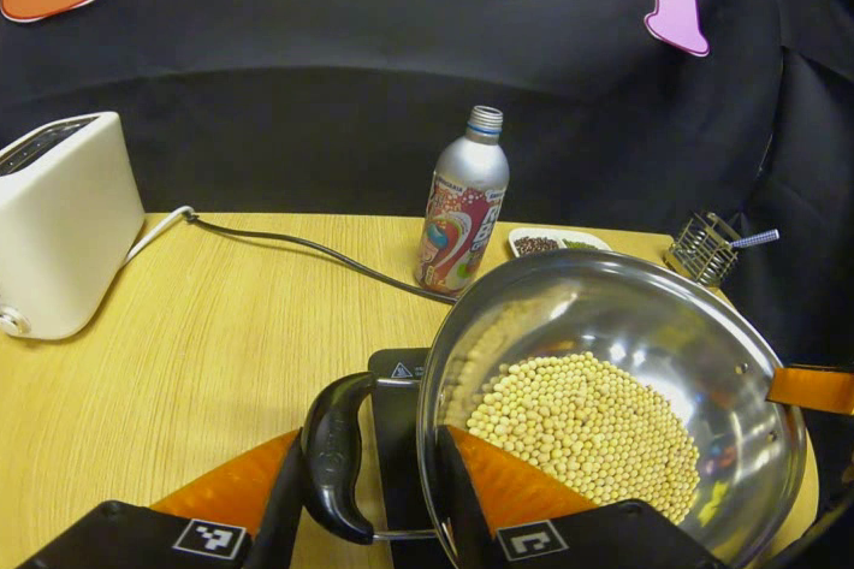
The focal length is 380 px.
<question>For a loop over y counting down from height-1 in top-left-origin pixel coordinates, which is reached first, the small bottle at [469, 181] or the black side handle at [331, 433]?</question>
<answer>The black side handle</answer>
<question>If image x increased to the left instead, would the x of the small bottle at [469, 181] minus the x of the black side handle at [331, 433] be negative or positive?</question>
<answer>Negative</answer>
